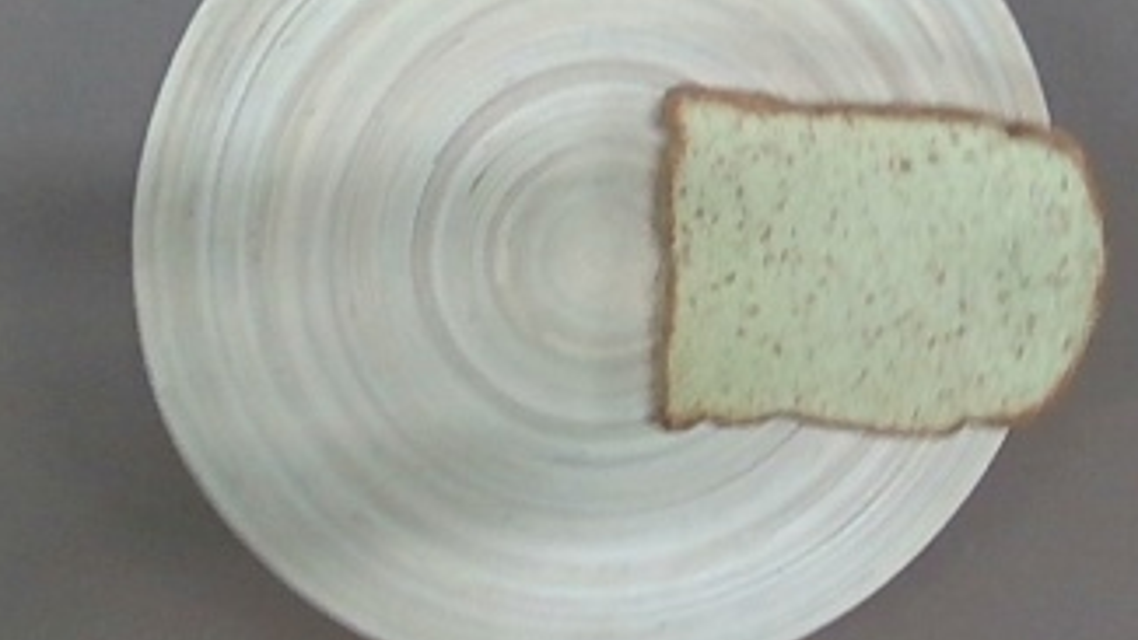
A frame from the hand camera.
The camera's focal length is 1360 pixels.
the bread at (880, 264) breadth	143 mm
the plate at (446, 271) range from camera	460 mm
